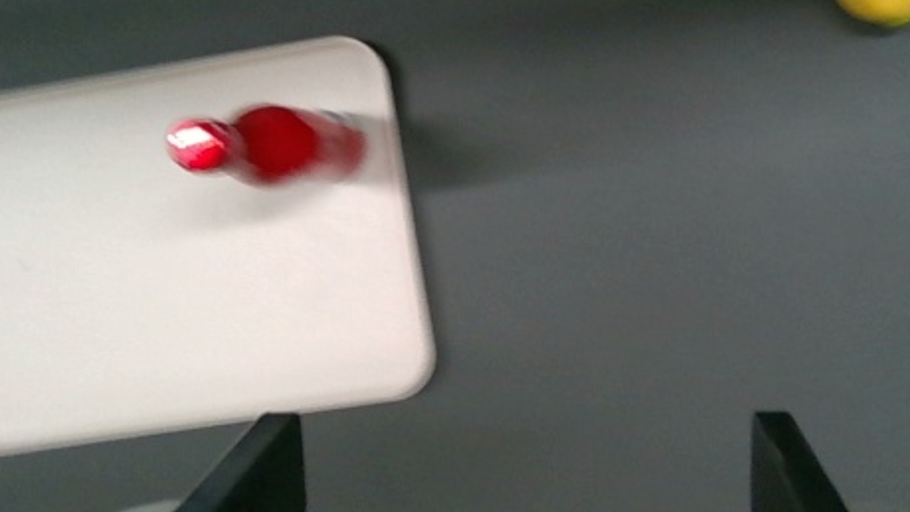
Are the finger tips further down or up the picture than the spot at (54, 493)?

The finger tips are further up in the picture.

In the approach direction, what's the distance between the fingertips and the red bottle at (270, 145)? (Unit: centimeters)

About 27.7 cm along the axis.

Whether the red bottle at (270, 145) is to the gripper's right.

No.

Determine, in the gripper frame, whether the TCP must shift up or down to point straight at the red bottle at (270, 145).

You'd move up.

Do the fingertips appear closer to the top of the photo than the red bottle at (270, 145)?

No.

